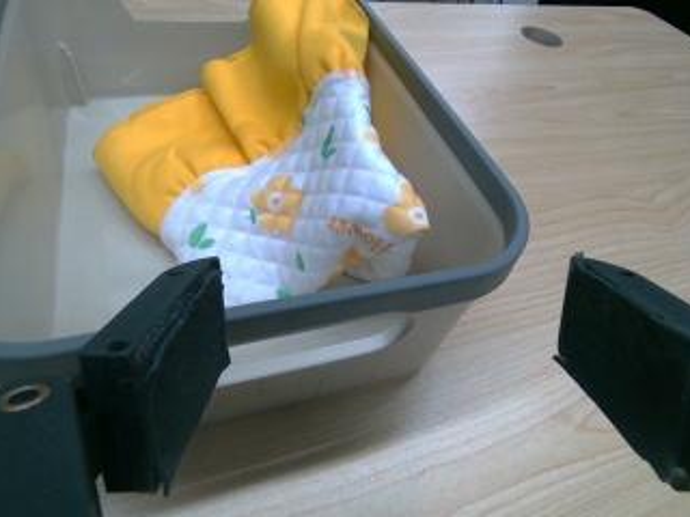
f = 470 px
Prompt: What's the depth of the bin near (447, 162) in this frame? Don't use digits.
Response: Two hundred eleven millimetres

Prompt: What's the depth of the spot at (182, 384) in this frame? Don't use digits.
Response: Seventy-six millimetres

Prompt: What's the depth of the spot at (550, 216) in this frame? Don't use digits.
Response: Three hundred eighteen millimetres

